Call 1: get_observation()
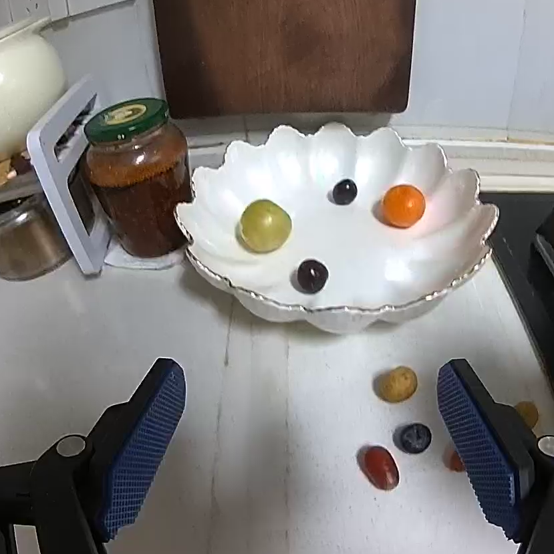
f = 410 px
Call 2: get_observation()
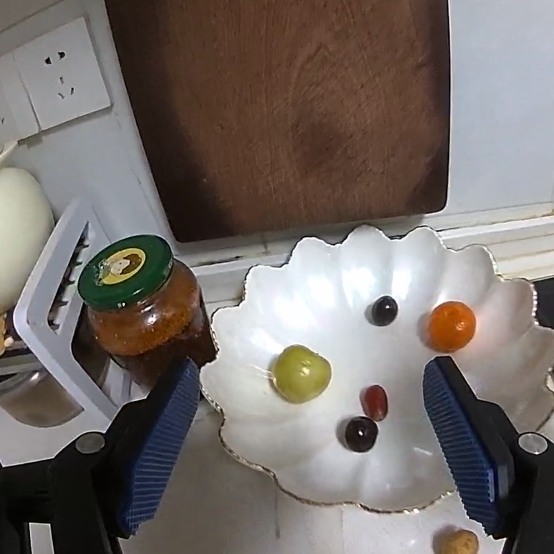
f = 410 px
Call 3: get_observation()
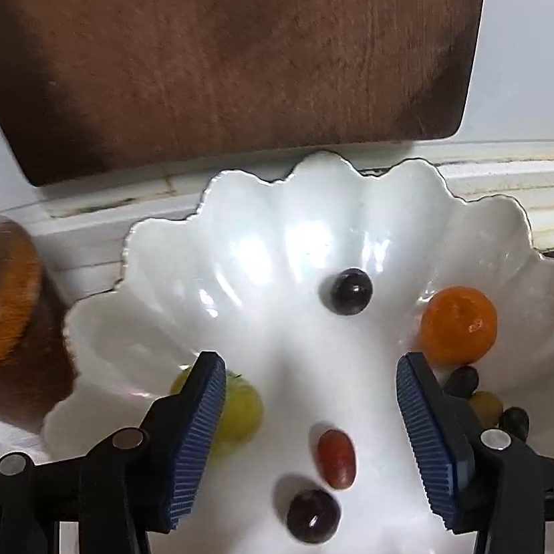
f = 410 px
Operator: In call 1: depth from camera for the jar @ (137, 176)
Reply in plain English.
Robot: That's 33.4 cm.
